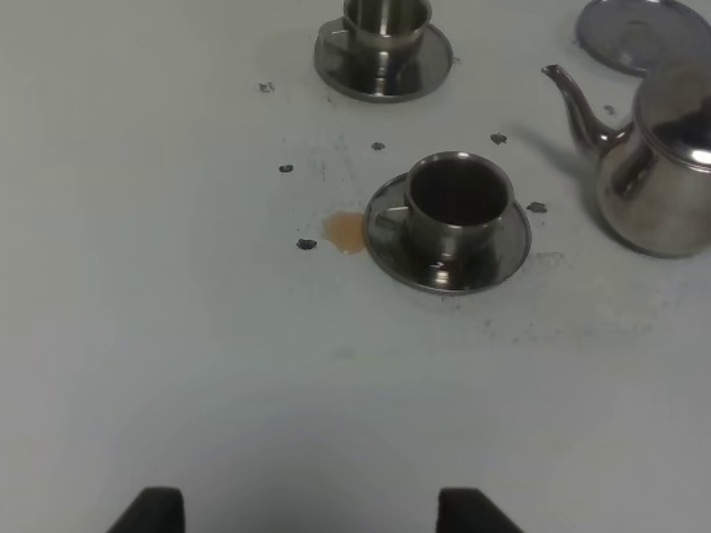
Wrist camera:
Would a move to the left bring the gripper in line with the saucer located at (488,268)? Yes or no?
No.
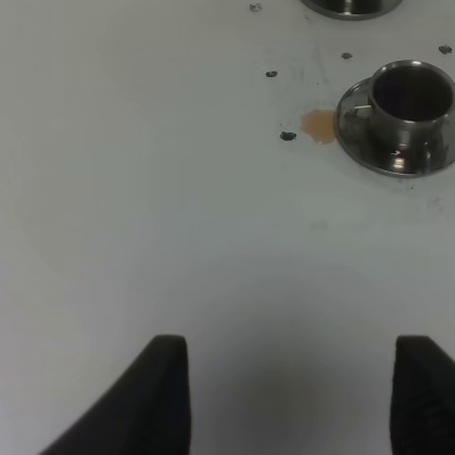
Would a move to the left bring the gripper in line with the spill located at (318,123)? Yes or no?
No.
